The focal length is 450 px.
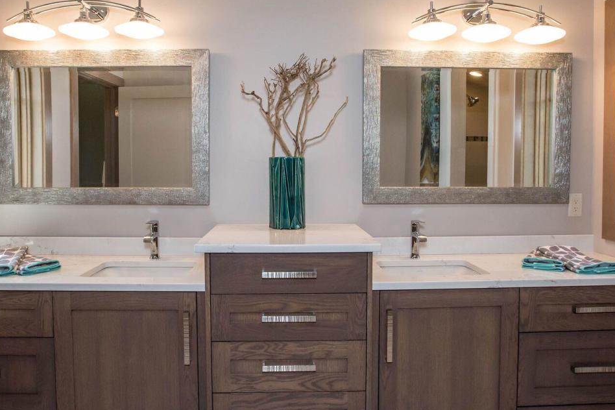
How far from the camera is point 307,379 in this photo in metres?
1.69

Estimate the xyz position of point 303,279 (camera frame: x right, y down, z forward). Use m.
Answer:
(-0.02, 0.27, 1.66)

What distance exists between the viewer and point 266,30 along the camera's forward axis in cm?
213

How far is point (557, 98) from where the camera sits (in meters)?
2.26

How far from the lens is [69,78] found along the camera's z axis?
2.09 meters

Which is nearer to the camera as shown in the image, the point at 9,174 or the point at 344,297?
the point at 344,297

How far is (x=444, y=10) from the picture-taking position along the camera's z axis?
2.10 meters

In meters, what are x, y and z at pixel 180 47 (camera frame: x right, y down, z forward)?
(-0.62, -0.77, 2.11)

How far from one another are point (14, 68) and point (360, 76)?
1679mm

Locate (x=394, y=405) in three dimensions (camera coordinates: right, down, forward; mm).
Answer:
(325, 758, 1760)

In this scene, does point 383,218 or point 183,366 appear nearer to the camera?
point 183,366

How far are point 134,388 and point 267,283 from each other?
65 cm

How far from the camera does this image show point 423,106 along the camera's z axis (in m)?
2.19

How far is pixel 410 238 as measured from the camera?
7.34ft

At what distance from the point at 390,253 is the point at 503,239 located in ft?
1.90

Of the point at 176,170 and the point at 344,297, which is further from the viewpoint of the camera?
the point at 176,170

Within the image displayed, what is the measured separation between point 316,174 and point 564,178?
4.08 ft

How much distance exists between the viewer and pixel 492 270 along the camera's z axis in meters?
1.95

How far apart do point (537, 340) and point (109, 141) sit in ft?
6.72

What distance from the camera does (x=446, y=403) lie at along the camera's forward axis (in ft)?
5.85

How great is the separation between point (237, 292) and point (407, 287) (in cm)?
64
